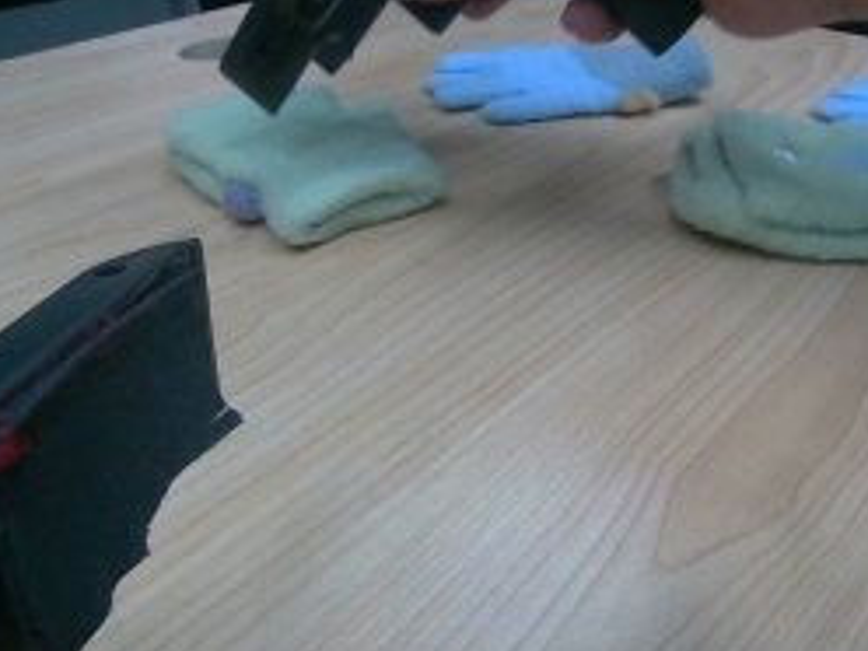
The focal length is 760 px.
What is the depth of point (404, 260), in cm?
24.6
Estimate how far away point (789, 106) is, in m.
0.345
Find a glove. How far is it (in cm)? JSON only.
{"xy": [533, 82], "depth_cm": 35.6}
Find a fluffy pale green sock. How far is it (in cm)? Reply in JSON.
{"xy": [316, 169], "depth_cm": 26.3}
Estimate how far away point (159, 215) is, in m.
0.277
